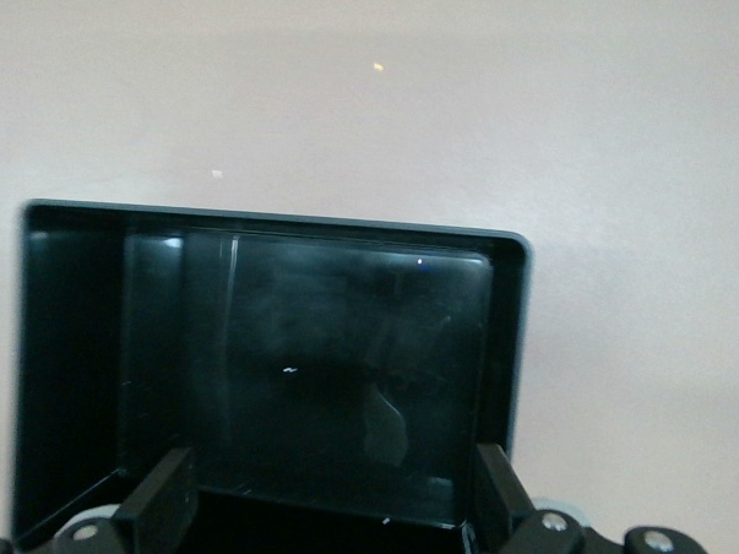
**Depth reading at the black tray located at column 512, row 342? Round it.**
Roughly 29 cm.

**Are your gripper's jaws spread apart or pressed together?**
They are spread apart.

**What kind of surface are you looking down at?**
It is a plain, pale surface with a slightly pinkish-grey tint.

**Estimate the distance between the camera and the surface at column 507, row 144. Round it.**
Roughly 36 cm from the viewpoint.

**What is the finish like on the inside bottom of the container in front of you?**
Smooth and shiny, with light reflections

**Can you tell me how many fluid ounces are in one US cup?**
8 fluid ounces

